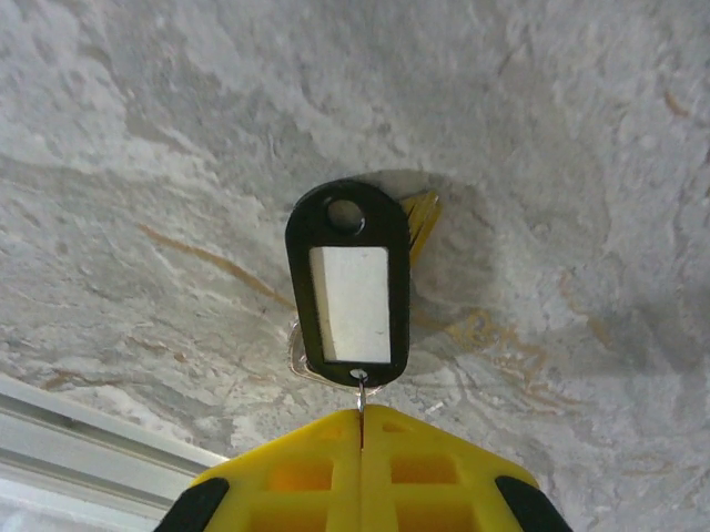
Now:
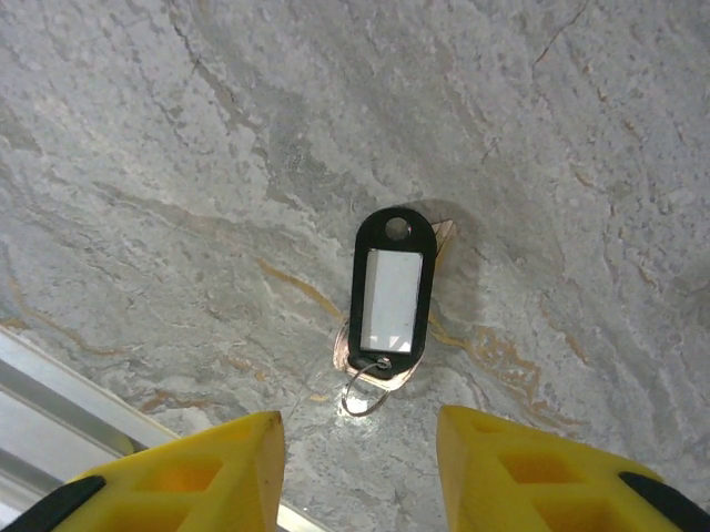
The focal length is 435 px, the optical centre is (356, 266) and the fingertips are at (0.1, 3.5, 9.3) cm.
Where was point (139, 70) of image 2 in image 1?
out of view
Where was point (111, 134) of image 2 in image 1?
out of view
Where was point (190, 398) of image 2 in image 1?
[100, 377]
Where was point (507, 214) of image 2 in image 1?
[531, 160]
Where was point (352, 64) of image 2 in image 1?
out of view
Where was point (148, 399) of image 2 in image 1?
[48, 378]
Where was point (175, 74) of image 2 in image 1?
out of view
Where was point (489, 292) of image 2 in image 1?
[489, 268]
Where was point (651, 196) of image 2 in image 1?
out of view
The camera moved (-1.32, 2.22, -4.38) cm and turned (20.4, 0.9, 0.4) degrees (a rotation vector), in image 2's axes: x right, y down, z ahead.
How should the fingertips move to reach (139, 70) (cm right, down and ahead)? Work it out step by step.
Same point in image 1: out of view, so can't triangulate
Depth by eye ≈ 10.3 cm
Right of the camera = (x - centre x) * depth / focal length = (139 - 356) * 10.3 / 435 = -5.1 cm
Down from the camera = (y - centre y) * depth / focal length = (70 - 266) * 10.3 / 435 = -4.6 cm
From the fingertips = (right, down, depth) - fingertips = (-5.1, -4.6, 10.3) - (0.1, 3.5, 9.3) = (-5.2, -8.1, 1.0) cm
Would closing now pinch that exact spot? no
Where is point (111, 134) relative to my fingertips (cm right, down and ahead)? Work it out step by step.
Same point in image 1: out of view, so can't triangulate
Depth by eye ≈ 10.8 cm
Right of the camera = (x - centre x) * depth / focal length = (111 - 356) * 10.8 / 435 = -6.1 cm
Down from the camera = (y - centre y) * depth / focal length = (134 - 266) * 10.8 / 435 = -3.3 cm
From the fingertips = (right, down, depth) - fingertips = (-6.1, -3.3, 10.8) - (0.1, 3.5, 9.3) = (-6.2, -6.8, 1.5) cm
Would closing now pinch that exact spot? no
